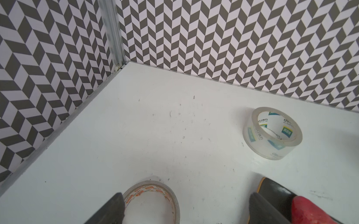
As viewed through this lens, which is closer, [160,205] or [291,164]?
[160,205]

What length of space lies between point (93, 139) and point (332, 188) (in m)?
0.482

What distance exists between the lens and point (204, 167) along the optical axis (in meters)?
0.279

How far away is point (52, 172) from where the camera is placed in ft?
0.825

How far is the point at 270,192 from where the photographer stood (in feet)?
0.793

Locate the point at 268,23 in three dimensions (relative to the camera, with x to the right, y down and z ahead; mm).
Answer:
(230, -213, 374)

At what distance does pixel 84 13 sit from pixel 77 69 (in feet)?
0.412

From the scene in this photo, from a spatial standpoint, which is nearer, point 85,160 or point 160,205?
point 160,205

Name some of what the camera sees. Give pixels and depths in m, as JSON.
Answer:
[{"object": "red fake fruit", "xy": [311, 218], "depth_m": 0.192}]

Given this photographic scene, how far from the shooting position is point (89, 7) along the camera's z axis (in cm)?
37.2

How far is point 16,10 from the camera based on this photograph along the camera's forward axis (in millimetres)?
241

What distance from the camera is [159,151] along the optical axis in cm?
29.4

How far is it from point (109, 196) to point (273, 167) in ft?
1.025

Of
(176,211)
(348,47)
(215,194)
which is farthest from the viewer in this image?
(348,47)

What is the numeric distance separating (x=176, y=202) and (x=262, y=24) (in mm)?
437

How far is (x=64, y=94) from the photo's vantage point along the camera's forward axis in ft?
1.149

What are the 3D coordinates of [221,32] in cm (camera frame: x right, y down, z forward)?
(11.8, -20.9, 40.8)

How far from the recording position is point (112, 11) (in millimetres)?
414
